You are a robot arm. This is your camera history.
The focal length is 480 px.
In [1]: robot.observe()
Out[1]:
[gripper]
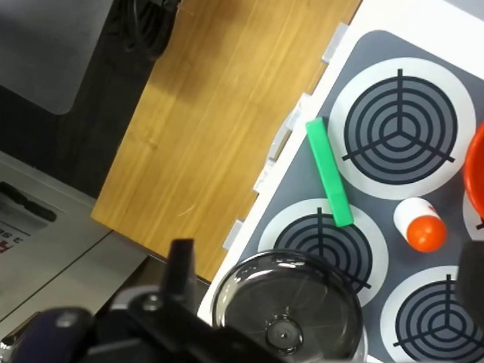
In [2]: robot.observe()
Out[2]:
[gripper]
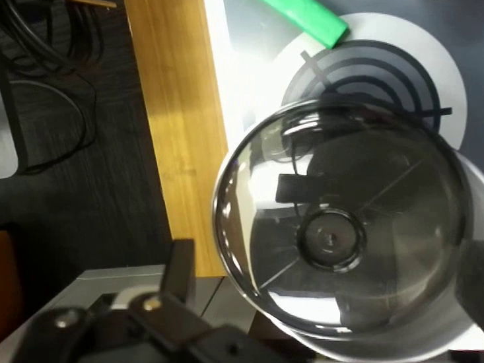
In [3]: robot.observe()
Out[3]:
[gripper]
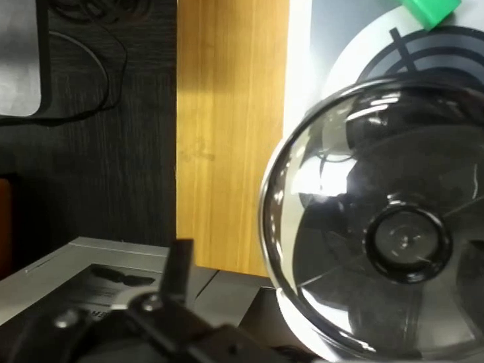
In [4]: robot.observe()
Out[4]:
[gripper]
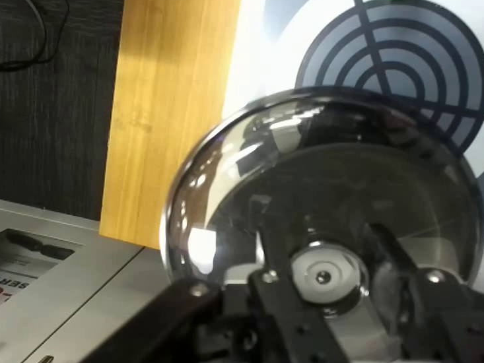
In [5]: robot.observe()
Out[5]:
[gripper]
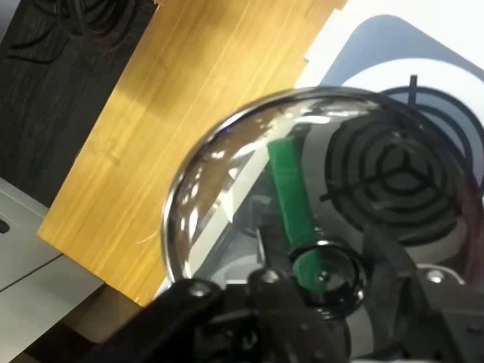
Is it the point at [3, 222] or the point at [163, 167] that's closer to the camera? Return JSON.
{"result": "point at [163, 167]"}

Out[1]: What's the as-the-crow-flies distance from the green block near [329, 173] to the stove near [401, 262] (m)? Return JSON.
{"result_m": 0.111}

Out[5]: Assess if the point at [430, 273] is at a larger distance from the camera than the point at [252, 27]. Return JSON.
{"result": false}

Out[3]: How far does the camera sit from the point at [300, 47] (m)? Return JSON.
{"result_m": 0.248}

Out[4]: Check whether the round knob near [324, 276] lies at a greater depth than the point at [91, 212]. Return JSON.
{"result": false}

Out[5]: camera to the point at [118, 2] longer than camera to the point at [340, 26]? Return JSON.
{"result": true}

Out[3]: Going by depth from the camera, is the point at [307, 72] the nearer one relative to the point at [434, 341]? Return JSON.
{"result": false}

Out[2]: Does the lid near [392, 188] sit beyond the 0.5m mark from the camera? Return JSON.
{"result": false}

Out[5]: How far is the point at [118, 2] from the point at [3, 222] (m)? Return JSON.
{"result_m": 0.845}

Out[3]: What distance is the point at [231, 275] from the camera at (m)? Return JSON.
{"result_m": 1.099}

